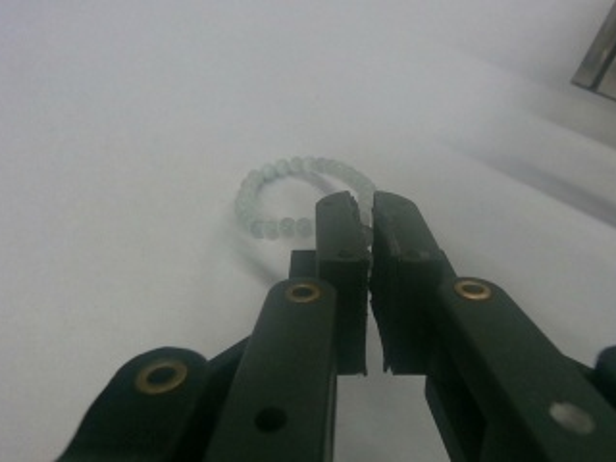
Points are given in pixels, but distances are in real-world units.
**Calculate the distance from the spot at pixel (x=422, y=349) to the spot at pixel (x=380, y=393). A rough figure will do. Write numbers in words.**
four centimetres

**More than 20 centimetres between the camera and the spot at pixel (x=114, y=256)?**
no

**Depth of the spot at pixel (x=380, y=393) from the viewer? A rough figure will do. Write numbers in words.**
twelve centimetres

**Nearer to camera: the spot at pixel (x=495, y=174), or the spot at pixel (x=393, y=351)?**
the spot at pixel (x=393, y=351)

**The spot at pixel (x=422, y=349) nearer to the lens than the spot at pixel (x=243, y=324)?**
yes

**Depth of the spot at pixel (x=6, y=29) from the viewer? A rough figure will do. Write numbers in words.**
twenty-three centimetres

**Estimate the true distance between the spot at pixel (x=393, y=351) and the spot at pixel (x=6, y=29). A rough figure will do. Write numbers in words.**
twenty-seven centimetres

